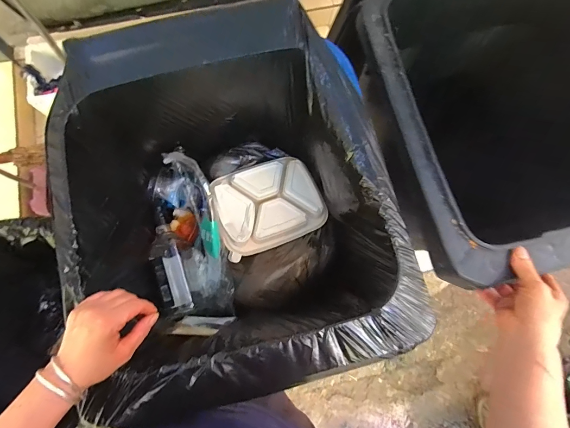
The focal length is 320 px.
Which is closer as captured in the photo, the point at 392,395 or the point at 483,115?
the point at 483,115

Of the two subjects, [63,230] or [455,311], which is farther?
[455,311]

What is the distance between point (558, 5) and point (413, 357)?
111.5cm

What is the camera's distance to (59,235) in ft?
1.39

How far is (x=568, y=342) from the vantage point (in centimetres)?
134.6

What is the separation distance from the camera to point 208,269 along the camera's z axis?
2.327 feet

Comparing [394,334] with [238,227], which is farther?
[238,227]

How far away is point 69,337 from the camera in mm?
368

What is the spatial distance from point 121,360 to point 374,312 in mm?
318

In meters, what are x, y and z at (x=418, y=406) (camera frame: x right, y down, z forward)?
(0.506, 0.737, 1.289)

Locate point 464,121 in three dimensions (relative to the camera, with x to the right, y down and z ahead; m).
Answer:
(0.417, -0.216, 0.780)

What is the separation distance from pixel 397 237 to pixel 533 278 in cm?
17.2

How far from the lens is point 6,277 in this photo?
0.77 meters

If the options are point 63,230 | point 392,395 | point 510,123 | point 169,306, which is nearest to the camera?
point 63,230

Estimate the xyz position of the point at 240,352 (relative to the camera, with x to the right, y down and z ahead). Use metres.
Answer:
(-0.057, 0.174, 0.409)

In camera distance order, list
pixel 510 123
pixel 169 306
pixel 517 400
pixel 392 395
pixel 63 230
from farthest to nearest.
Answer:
pixel 392 395 > pixel 510 123 > pixel 169 306 > pixel 63 230 > pixel 517 400

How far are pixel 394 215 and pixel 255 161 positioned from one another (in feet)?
1.23

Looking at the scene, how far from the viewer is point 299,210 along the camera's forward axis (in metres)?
0.66

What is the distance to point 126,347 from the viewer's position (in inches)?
15.18

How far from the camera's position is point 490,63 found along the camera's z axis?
2.364 ft

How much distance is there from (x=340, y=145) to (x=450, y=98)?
45.8cm

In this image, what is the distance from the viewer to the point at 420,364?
1277 millimetres

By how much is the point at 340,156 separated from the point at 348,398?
112.3 cm
